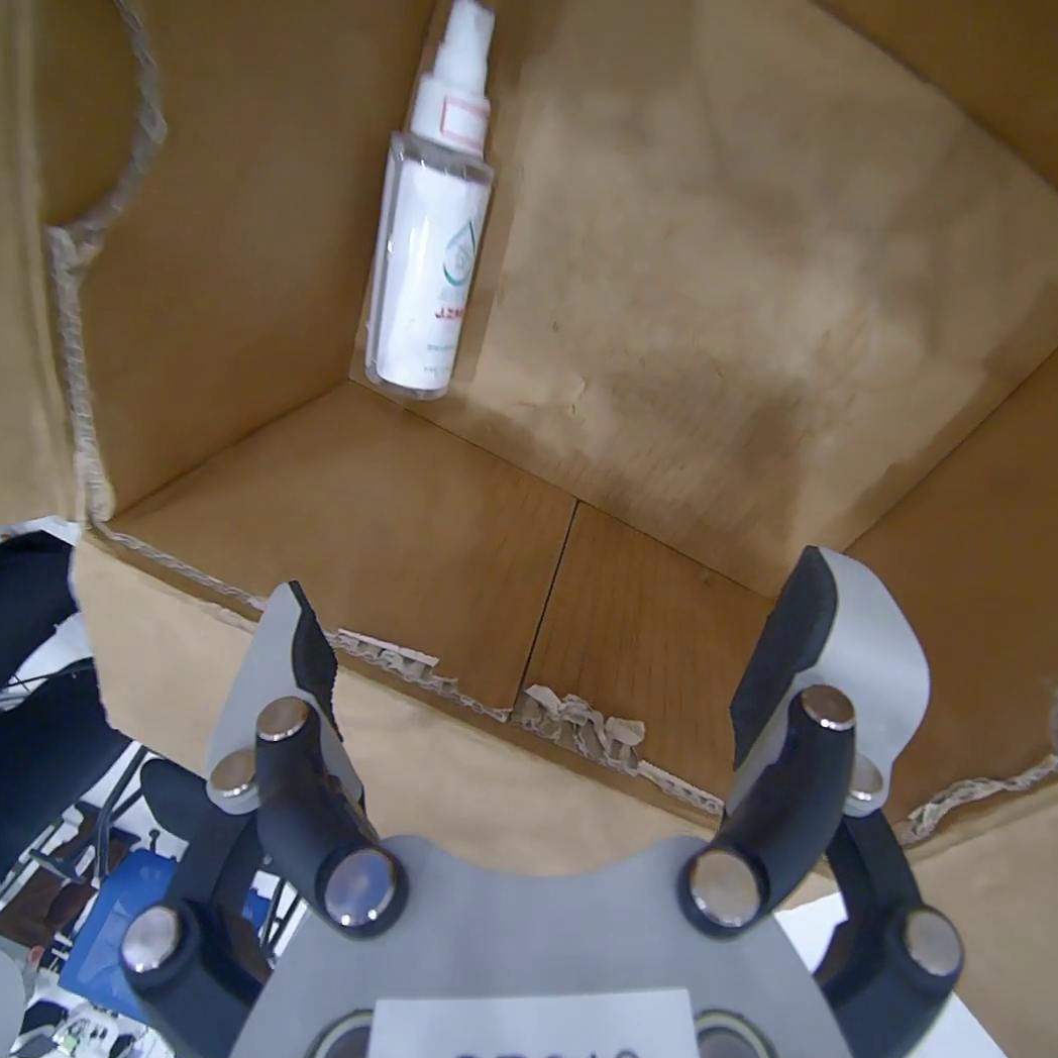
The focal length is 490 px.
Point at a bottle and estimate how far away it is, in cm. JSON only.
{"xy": [429, 263], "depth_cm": 19.5}
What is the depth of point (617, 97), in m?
0.18
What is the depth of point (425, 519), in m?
0.21
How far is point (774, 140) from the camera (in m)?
0.18
